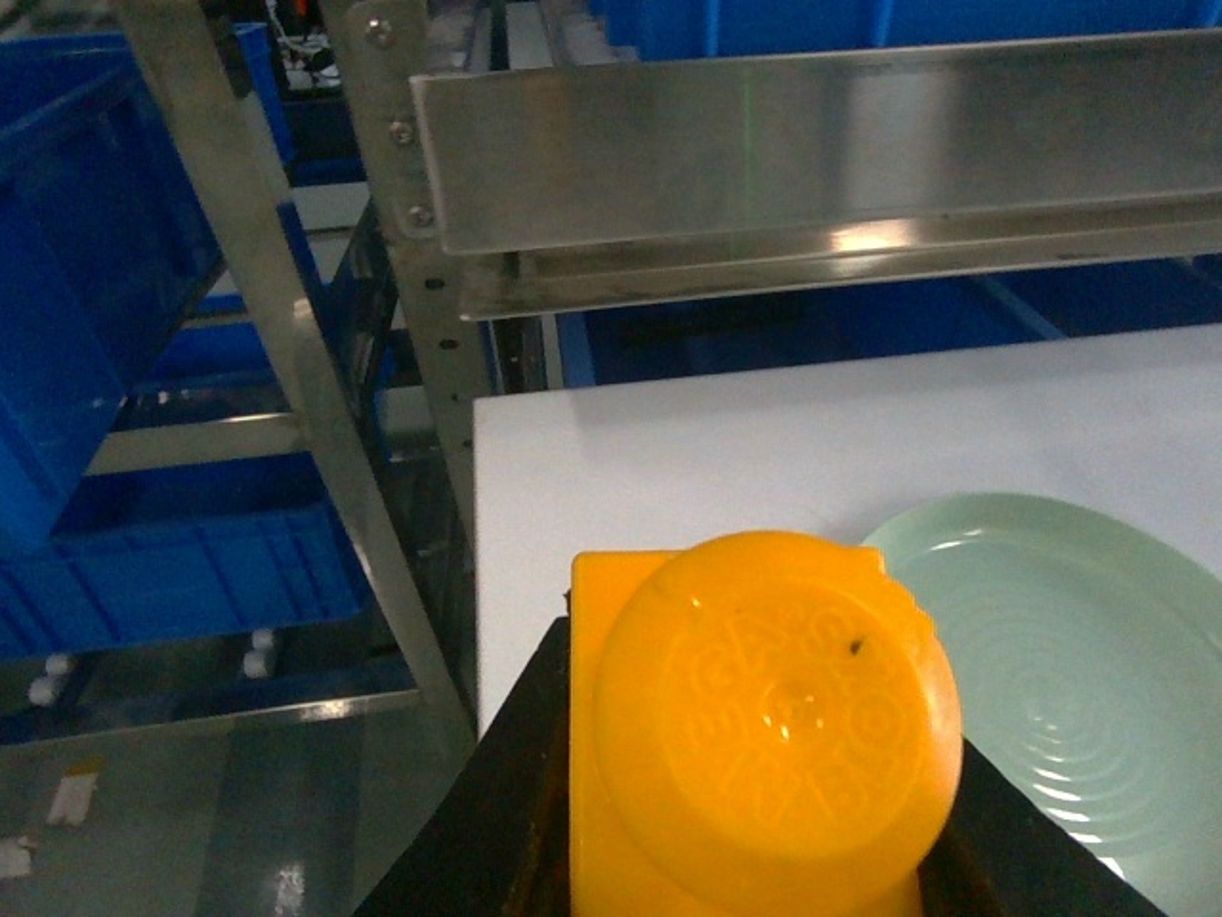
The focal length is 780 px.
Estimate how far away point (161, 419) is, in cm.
54.2
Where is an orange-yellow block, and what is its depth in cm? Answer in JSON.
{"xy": [770, 730], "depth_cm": 6.2}
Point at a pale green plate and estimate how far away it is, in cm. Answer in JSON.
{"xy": [1079, 629], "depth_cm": 32.7}
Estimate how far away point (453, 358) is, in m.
0.530
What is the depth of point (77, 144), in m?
0.499
